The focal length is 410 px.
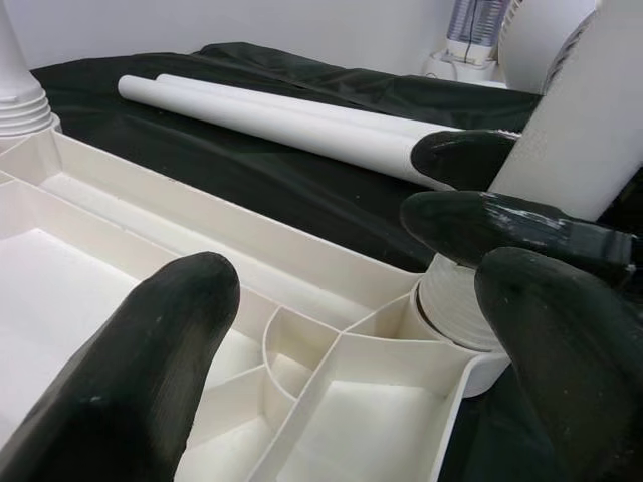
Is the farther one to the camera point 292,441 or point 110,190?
point 110,190

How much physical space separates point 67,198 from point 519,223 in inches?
13.83

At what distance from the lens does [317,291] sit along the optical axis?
287mm

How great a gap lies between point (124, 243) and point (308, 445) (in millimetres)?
173

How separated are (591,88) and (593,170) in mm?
24

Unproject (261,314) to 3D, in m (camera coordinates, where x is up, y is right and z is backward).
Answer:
(-0.042, -0.036, -0.230)

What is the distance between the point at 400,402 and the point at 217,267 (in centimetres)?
16.0

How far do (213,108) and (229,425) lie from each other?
0.390 meters

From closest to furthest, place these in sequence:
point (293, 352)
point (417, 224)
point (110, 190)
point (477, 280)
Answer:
point (477, 280) < point (417, 224) < point (293, 352) < point (110, 190)

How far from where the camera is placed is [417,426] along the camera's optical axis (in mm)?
204

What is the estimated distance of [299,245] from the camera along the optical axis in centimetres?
28.2

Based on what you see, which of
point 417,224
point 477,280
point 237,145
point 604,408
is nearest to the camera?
point 604,408

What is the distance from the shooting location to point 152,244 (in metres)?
0.255

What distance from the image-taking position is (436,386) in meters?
0.215

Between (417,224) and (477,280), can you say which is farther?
(417,224)

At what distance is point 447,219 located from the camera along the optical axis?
136 mm

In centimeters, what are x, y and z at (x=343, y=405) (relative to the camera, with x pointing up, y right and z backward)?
(-8.5, 0.9, -21.1)

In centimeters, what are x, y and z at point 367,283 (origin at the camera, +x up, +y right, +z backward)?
(-2.8, 2.8, -26.8)

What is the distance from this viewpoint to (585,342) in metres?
0.065

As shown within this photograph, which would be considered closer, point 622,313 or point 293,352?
point 622,313

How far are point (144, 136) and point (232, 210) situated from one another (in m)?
0.256

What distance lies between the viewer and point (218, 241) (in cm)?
31.7

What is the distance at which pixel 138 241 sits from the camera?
26.0cm
